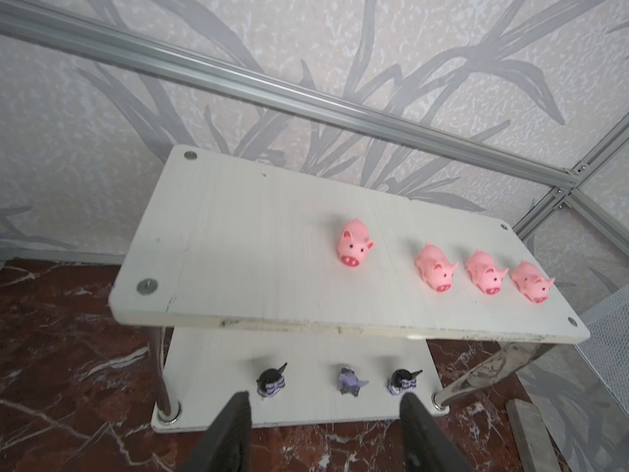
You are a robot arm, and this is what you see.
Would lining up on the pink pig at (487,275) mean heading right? Yep.
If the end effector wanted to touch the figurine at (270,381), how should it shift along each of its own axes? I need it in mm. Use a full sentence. The TCP reaches the figurine at (270,381) after a tool-frame translation of 82 millimetres left, 258 millimetres down and 226 millimetres forward.
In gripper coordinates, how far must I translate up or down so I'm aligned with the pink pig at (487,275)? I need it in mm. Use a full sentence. The gripper's vertical error to the pink pig at (487,275), expressed in its own frame, is 78 millimetres down.
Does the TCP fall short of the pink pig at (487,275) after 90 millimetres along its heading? Yep.
